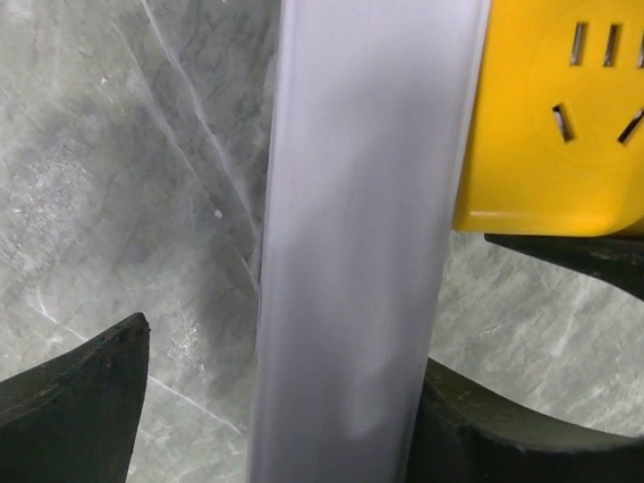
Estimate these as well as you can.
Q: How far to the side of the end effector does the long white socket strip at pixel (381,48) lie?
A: right 2.2 cm
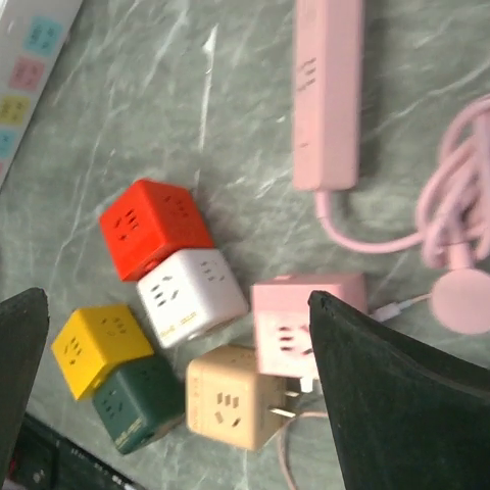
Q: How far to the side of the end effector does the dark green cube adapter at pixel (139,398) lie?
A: left 3.9 cm
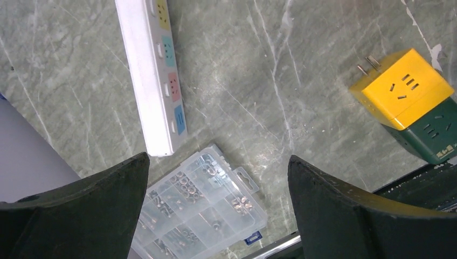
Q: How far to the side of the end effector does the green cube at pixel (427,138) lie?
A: right 21.5 cm
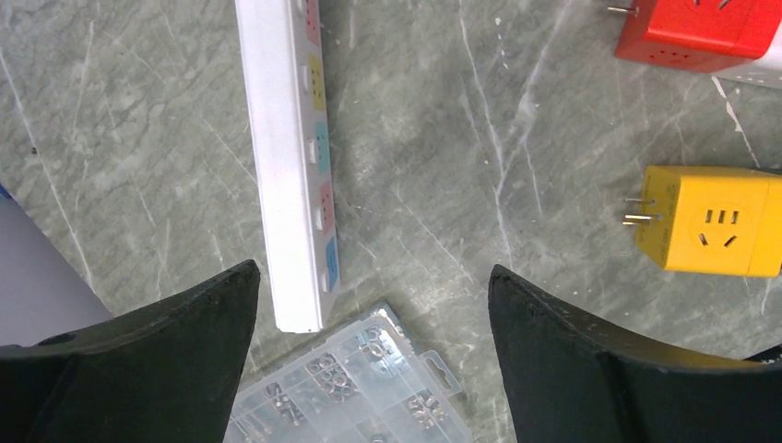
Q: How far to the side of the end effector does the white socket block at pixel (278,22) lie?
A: left 5.4 cm
